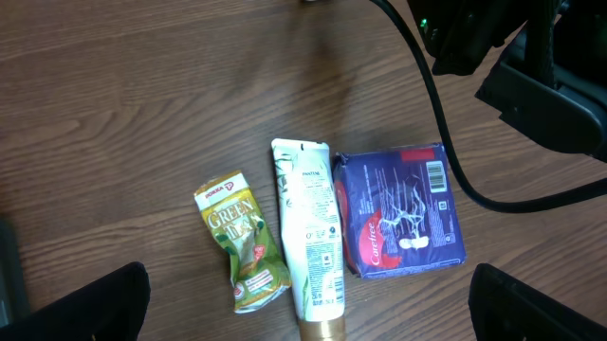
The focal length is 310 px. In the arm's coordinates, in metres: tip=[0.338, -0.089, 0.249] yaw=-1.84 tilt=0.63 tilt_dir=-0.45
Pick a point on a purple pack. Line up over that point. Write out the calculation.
Purple pack: at (403, 241)
Where the gripper would land: (275, 240)
Gap right in the image ~ 0.125 m
Gap up in the image ~ 0.000 m
Image right, in the arm's axes = (cos(yaw), sin(yaw)) = (cos(-1.84), sin(-1.84)) = (-0.266, -0.964)
Image up, in the arm's axes = (-sin(yaw), cos(yaw)) = (0.964, -0.266)
Move = gap right * image right + gap up * image up = 0.125 * (-0.266, -0.964) + 0.000 * (0.964, -0.266) = (-0.033, -0.120) m
Target = tip + move = (0.338, -0.089) + (-0.033, -0.120) = (0.305, -0.209) m
Distance to move = sqrt((-0.033)**2 + (-0.120)**2) = 0.124 m
Lined up already (within 0.02 m)? 0.124 >= 0.02, so no
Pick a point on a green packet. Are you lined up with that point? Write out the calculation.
Green packet: at (226, 203)
Where the gripper would land: (275, 240)
Gap right in the image ~ -0.049 m
Gap up in the image ~ 0.035 m
Image right, in the arm's axes = (cos(yaw), sin(yaw)) = (cos(-1.84), sin(-1.84)) = (-0.266, -0.964)
Image up, in the arm's axes = (-sin(yaw), cos(yaw)) = (0.964, -0.266)
Move = gap right * image right + gap up * image up = -0.049 * (-0.266, -0.964) + 0.035 * (0.964, -0.266) = (0.047, 0.038) m
Target = tip + move = (0.338, -0.089) + (0.047, 0.038) = (0.385, -0.051) m
Distance to move = sqrt(0.047**2 + 0.038**2) = 0.060 m
Lined up (within 0.02 m)? 0.060 >= 0.02, so no
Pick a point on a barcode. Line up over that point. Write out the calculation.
Barcode: at (437, 178)
Where the gripper would land: (275, 240)
Gap right in the image ~ 0.165 m
Gap up in the image ~ 0.064 m
Image right, in the arm's axes = (cos(yaw), sin(yaw)) = (cos(-1.84), sin(-1.84)) = (-0.266, -0.964)
Image up, in the arm's axes = (-sin(yaw), cos(yaw)) = (0.964, -0.266)
Move = gap right * image right + gap up * image up = 0.165 * (-0.266, -0.964) + 0.064 * (0.964, -0.266) = (0.018, -0.176) m
Target = tip + move = (0.338, -0.089) + (0.018, -0.176) = (0.356, -0.265) m
Distance to move = sqrt(0.018**2 + (-0.176)**2) = 0.177 m
Lined up already (within 0.02 m)? 0.177 >= 0.02, so no
